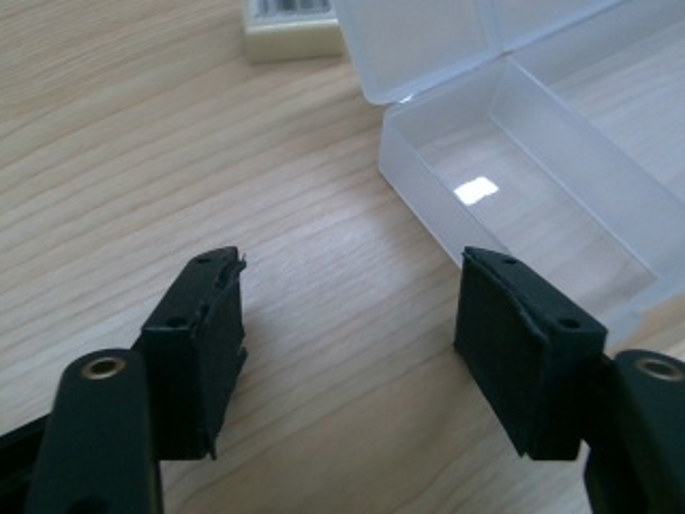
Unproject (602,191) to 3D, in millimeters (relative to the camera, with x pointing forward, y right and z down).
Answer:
(131, 70, -18)

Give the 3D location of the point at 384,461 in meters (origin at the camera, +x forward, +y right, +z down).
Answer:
(0.098, 0.008, 0.043)

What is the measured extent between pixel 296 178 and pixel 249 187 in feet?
0.044

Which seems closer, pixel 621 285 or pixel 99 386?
pixel 99 386

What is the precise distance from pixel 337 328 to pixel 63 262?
72 mm

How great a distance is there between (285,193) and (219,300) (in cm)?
5.7

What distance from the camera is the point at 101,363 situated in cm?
6.4

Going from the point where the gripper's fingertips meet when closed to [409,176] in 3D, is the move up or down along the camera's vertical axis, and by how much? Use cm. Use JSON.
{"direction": "up", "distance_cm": 2.7}

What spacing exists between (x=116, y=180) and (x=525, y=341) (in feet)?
0.361

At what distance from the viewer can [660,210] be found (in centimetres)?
12.7

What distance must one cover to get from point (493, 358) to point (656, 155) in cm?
9.8

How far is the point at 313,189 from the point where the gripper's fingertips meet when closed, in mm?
31

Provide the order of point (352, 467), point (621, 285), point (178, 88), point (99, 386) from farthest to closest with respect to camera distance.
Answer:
point (178, 88), point (621, 285), point (352, 467), point (99, 386)

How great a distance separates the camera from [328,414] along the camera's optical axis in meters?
0.101

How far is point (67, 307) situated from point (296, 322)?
56mm

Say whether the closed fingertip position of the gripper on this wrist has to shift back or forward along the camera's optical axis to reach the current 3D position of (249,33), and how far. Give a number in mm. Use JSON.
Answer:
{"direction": "forward", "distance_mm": 30}

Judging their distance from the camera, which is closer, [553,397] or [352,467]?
[553,397]

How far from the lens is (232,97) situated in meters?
0.141

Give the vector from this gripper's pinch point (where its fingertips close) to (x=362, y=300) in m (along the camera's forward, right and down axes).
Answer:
(0.001, 0.004, 0.004)

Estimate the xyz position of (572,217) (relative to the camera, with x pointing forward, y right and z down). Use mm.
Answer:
(130, 61, -11)

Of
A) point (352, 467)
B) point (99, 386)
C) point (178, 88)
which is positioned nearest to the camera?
point (99, 386)

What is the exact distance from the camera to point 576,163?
0.439 feet

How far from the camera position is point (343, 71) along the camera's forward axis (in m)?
0.149

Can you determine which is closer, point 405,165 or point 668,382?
point 668,382

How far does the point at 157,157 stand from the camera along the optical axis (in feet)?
0.424

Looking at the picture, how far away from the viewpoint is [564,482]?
98 millimetres

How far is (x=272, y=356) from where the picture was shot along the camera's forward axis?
0.348ft
